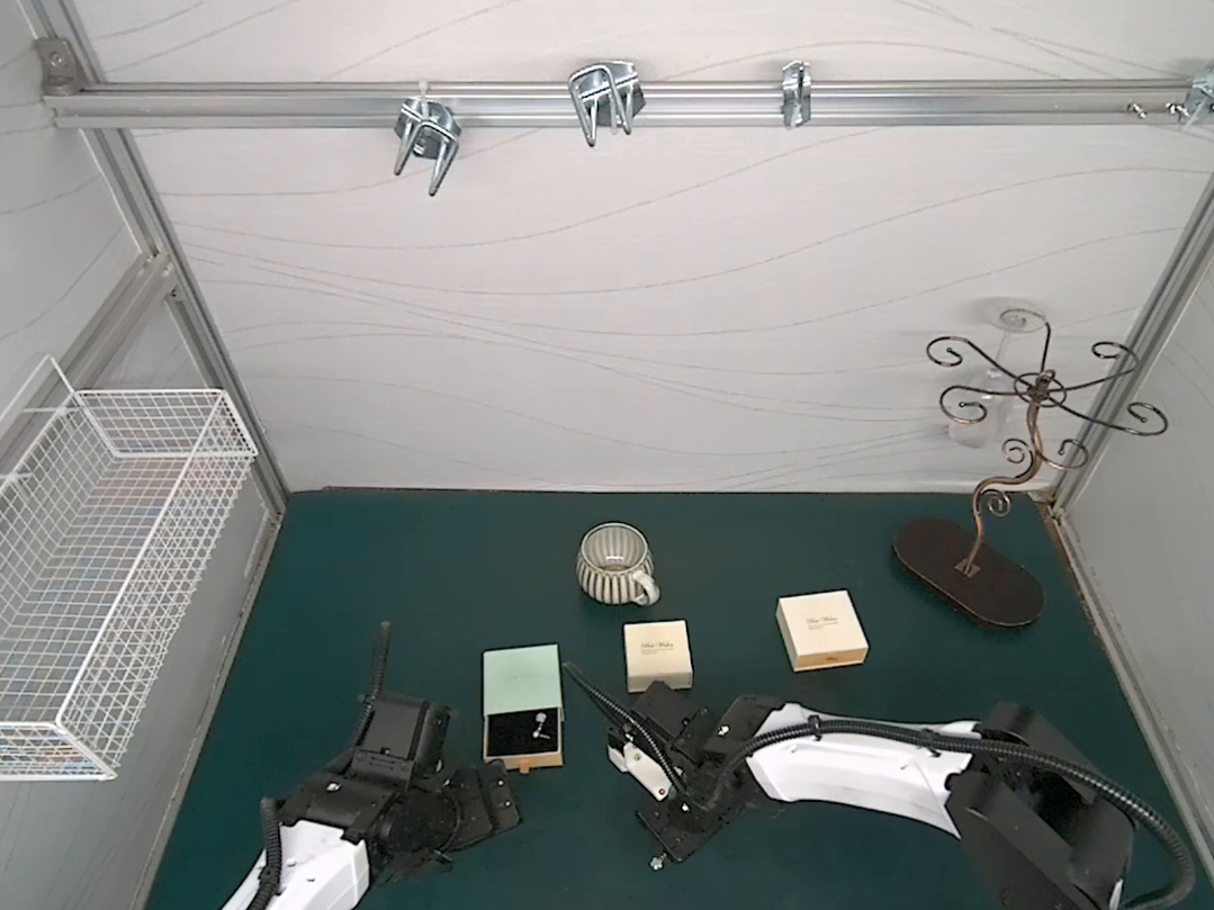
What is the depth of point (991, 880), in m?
0.508
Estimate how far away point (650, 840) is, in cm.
79.5
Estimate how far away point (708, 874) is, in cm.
88.1
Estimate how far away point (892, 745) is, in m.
0.569
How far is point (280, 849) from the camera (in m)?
0.536
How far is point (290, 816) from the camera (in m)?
0.570
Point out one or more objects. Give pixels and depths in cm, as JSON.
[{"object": "black metal jewelry stand", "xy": [946, 558], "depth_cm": 113.6}, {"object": "grey ribbed ceramic cup", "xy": [609, 550], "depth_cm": 105.8}]
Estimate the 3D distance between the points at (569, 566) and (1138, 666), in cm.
78.0
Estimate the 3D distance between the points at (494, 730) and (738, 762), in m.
0.407
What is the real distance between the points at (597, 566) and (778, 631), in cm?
25.3
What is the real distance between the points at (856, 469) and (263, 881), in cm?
94.6
